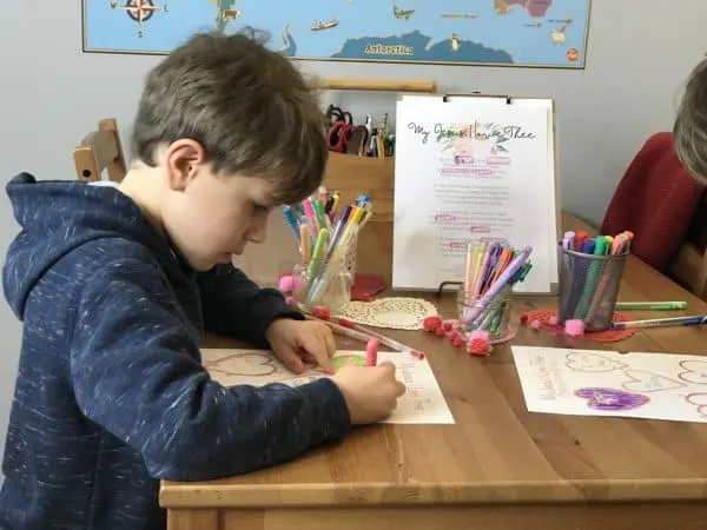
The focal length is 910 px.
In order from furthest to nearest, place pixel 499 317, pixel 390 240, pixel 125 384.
pixel 390 240, pixel 499 317, pixel 125 384

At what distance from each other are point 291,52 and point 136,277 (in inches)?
43.4

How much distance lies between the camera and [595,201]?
2.03m

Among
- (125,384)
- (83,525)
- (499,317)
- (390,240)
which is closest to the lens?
(125,384)

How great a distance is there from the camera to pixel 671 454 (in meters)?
0.87

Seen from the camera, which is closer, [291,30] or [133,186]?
[133,186]

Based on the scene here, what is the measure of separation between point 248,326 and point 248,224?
0.21 metres

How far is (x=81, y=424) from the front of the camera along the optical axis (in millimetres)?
920

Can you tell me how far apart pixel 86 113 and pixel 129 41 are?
0.17 meters

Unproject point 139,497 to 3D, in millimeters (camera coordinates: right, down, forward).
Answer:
(-218, 237, 925)

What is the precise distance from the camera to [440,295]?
1343mm

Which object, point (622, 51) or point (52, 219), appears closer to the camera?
point (52, 219)

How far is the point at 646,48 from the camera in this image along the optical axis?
1941mm

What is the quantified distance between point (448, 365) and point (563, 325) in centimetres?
24

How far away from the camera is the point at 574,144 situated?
1986mm

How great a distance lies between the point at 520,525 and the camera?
825mm

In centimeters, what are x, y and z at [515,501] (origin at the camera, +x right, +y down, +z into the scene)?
(14, 21, 79)

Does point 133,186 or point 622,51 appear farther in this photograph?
point 622,51

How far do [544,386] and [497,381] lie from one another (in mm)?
53

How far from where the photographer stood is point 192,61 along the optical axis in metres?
0.94

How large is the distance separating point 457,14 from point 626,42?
374 mm

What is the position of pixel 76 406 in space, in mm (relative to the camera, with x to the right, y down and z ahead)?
(-279, 143, 914)

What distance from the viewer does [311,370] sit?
1.04 metres
